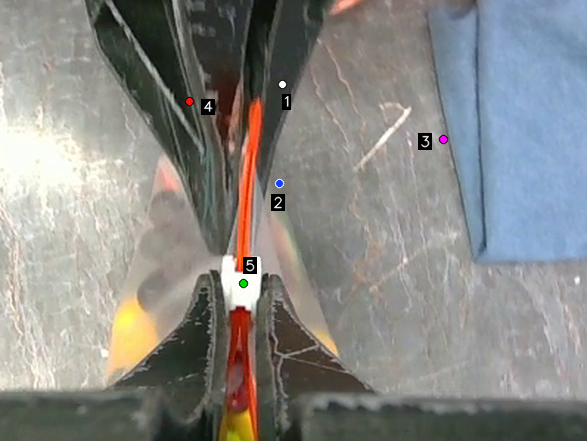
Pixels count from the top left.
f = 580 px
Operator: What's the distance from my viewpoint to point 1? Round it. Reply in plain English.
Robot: I'd say 6 in.
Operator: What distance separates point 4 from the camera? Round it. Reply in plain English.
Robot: 6 in from the camera.
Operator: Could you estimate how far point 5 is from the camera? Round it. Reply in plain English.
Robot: I'd say 5 in.
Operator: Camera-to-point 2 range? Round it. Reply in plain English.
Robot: Somewhere near 16 in.
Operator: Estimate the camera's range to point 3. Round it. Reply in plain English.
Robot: Close to 18 in.
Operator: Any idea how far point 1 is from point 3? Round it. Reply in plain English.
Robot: They're about 13 in apart.
